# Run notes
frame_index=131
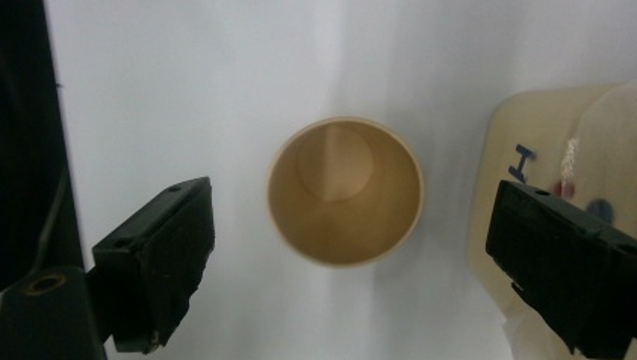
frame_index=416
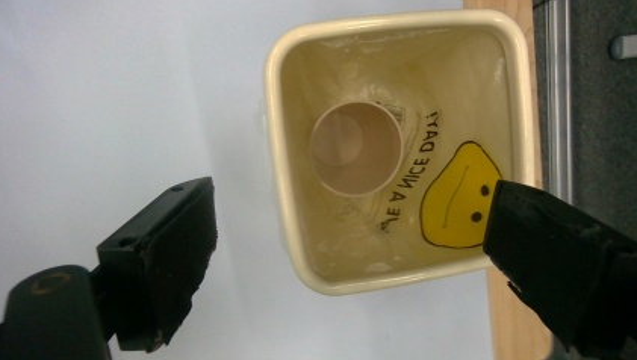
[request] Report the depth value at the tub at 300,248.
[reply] about 18.9 cm
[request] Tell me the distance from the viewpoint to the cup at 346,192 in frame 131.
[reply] about 23.5 cm
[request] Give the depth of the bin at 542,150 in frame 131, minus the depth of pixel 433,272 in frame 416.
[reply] -3.9 cm
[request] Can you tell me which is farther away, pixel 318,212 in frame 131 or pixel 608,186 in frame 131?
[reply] pixel 318,212 in frame 131
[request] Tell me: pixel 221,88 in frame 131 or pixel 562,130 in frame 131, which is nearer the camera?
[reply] pixel 562,130 in frame 131
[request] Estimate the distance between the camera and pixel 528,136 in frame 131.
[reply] about 17.7 cm
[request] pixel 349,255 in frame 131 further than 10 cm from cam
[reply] yes
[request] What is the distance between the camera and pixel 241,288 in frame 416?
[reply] about 34.0 cm
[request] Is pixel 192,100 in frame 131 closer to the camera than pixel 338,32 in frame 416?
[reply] no
